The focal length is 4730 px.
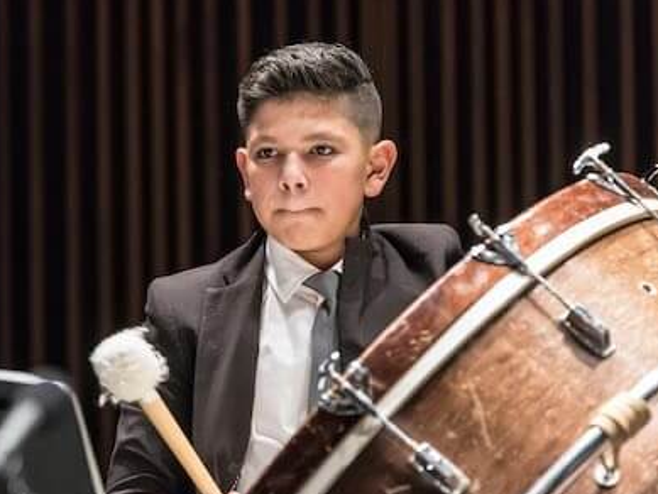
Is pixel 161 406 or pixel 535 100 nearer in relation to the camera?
pixel 161 406

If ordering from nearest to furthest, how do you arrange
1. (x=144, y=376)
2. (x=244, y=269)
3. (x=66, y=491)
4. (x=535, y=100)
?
1. (x=66, y=491)
2. (x=144, y=376)
3. (x=244, y=269)
4. (x=535, y=100)

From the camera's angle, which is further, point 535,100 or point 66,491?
point 535,100

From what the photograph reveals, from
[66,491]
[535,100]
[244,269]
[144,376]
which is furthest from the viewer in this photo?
[535,100]

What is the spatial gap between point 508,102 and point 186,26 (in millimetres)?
802

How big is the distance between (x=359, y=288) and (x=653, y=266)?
3.96ft

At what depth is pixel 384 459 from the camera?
257 inches

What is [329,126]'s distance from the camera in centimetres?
842

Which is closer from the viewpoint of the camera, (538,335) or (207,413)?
(538,335)

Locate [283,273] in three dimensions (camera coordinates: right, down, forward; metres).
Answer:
(-0.08, 0.05, 8.36)

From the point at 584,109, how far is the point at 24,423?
5116 mm

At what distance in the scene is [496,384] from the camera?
6641mm

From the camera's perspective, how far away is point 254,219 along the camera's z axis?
36.5ft

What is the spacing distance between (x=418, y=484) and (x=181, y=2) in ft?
15.6

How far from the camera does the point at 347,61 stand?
858cm

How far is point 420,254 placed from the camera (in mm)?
8341

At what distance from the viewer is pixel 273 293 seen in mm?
8366

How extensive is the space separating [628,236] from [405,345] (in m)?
0.68

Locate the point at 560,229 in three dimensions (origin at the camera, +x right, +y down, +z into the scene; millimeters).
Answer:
(341, -26, 6965)

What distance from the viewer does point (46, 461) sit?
584 centimetres

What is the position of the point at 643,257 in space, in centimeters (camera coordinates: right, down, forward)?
(47, 2, 712)

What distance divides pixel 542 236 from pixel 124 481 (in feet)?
4.91

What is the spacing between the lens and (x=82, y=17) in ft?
36.9
